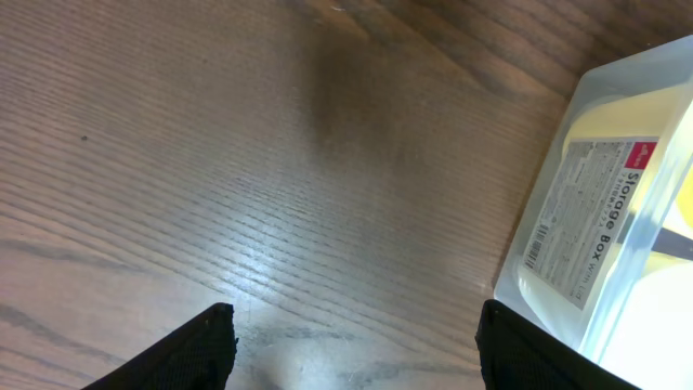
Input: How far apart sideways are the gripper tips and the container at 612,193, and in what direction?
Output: Approximately 0.118 m to the right.
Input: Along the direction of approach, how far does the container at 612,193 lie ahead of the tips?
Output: It's 0.071 m.
